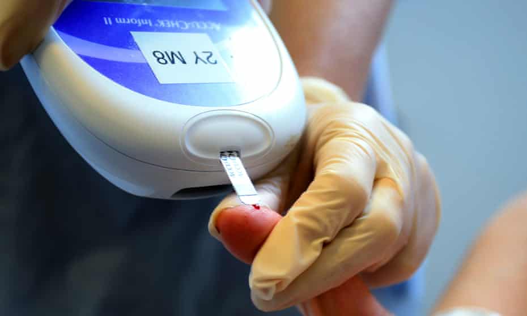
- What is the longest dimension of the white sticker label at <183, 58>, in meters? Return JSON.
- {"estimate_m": 0.037}
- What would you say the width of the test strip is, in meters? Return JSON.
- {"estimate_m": 0.006}
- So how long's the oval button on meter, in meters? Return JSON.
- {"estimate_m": 0.031}
